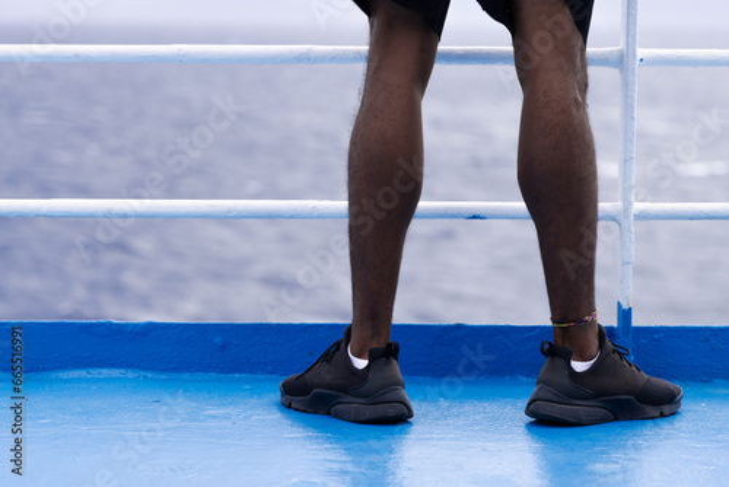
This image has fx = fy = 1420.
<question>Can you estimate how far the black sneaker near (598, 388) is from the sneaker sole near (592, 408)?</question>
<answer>0.03 m</answer>
